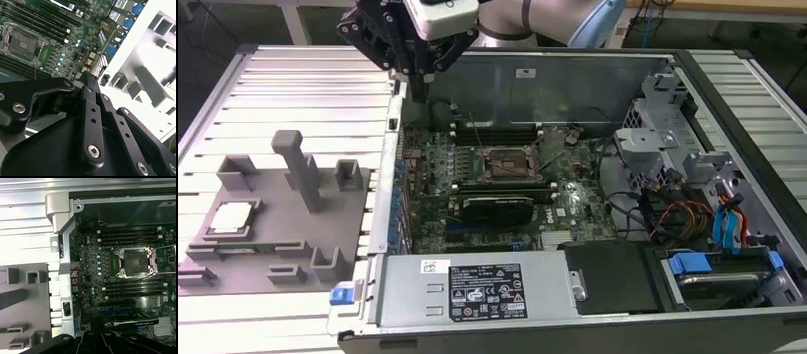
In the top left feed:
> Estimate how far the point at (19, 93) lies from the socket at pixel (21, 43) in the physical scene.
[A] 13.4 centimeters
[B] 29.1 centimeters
[B] 29.1 centimeters
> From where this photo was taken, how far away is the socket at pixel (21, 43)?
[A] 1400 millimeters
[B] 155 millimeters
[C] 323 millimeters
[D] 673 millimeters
[C] 323 millimeters
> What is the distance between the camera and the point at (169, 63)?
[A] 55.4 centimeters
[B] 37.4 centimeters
[B] 37.4 centimeters
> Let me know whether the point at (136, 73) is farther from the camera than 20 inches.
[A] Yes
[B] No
[B] No
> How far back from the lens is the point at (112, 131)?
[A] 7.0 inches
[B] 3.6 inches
[B] 3.6 inches
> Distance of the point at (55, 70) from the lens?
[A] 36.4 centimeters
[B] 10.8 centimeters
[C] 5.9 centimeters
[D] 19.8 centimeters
[A] 36.4 centimeters
